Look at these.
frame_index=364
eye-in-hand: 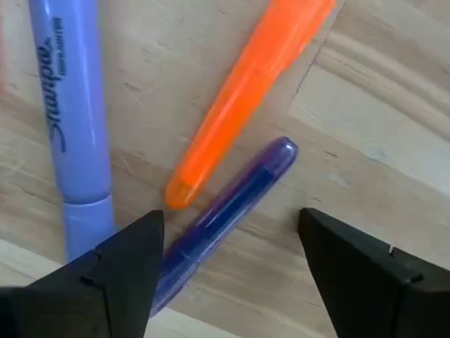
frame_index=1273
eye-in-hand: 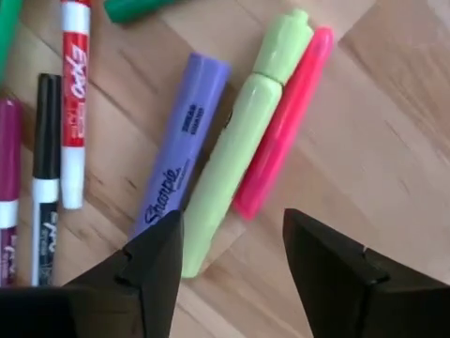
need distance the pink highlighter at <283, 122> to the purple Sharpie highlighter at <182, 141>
Approximately 1.7 inches
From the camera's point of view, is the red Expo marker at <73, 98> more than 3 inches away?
Yes
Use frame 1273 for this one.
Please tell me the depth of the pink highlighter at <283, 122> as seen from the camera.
Approximately 5.2 inches
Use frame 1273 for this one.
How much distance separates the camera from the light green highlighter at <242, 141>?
Approximately 5.0 inches
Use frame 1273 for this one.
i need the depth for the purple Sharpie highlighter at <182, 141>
Approximately 4.9 inches
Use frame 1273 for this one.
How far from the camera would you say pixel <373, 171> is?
Approximately 5.7 inches
